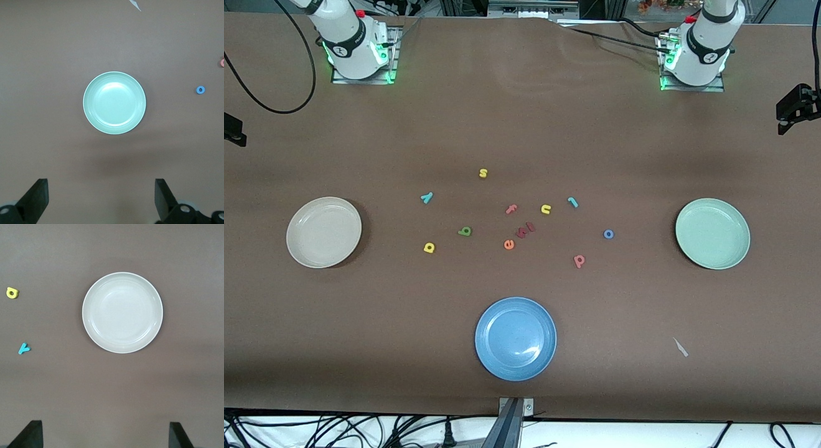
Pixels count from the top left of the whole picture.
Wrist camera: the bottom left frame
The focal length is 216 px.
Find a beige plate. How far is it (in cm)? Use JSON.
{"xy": [122, 312], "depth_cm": 54.5}
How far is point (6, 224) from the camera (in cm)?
49.8
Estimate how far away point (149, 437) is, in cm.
64.4
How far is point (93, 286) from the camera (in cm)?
51.0
